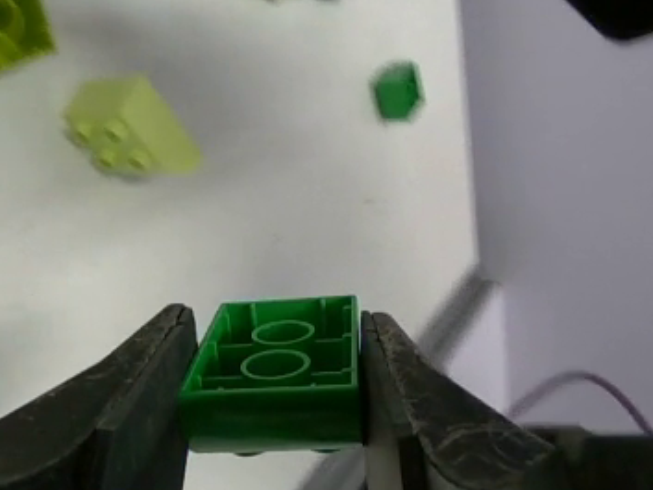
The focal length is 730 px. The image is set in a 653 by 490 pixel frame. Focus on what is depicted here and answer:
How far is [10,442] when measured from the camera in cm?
7.8

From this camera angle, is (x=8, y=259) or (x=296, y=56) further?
(x=296, y=56)

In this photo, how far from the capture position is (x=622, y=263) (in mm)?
750

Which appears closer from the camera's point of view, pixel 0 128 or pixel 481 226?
pixel 0 128

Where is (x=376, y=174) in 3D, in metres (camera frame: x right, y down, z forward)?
(0.036, -0.051, 0.528)

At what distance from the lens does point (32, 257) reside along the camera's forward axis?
0.266 meters

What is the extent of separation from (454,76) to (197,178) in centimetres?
38.7

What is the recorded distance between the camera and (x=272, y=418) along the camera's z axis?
0.122 m

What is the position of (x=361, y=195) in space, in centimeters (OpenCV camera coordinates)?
(2.4, -3.5, 51.0)

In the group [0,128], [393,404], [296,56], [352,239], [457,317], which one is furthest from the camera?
[457,317]

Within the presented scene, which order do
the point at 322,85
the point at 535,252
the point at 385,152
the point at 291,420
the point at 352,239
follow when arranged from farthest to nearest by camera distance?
the point at 535,252, the point at 385,152, the point at 352,239, the point at 322,85, the point at 291,420

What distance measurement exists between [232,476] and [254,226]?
135 millimetres

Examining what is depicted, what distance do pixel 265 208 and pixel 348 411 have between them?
288 millimetres

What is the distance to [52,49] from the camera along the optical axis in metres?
0.242

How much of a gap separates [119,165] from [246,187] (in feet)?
0.348

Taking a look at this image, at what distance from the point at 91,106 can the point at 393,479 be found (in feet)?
0.730

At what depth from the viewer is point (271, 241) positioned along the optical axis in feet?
1.342

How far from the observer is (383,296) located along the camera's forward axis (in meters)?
0.553

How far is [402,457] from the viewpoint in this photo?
0.257 feet

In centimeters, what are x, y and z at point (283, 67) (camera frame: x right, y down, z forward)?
(-2.4, -10.1, 41.2)

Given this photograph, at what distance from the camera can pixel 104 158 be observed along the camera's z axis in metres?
0.281

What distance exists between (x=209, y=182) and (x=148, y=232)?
0.050 meters

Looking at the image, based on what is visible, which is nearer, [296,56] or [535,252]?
[296,56]
